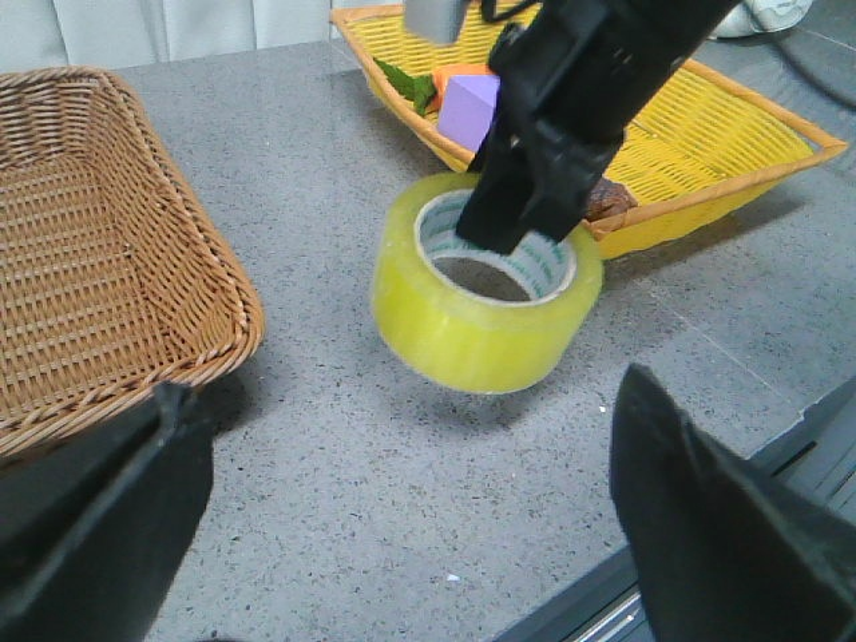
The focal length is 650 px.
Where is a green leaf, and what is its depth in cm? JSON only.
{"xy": [423, 86], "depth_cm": 58.9}
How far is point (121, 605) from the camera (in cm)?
7.8
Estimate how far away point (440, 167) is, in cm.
57.2
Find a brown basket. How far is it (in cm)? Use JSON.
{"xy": [126, 294], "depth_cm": 40.1}
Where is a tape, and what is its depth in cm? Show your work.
Location: (479, 320)
Edges: (381, 242), (573, 335)
Size in pixels = √((573 − 381)² + (335 − 242)²) = 213 px
Real size ≈ 9.8 cm
Depth = focal length × real size ÷ size in pixels = 650 × 9.8 ÷ 213 = 29.9 cm
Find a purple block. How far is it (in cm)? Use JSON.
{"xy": [471, 94], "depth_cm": 52.3}
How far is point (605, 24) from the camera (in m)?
0.255
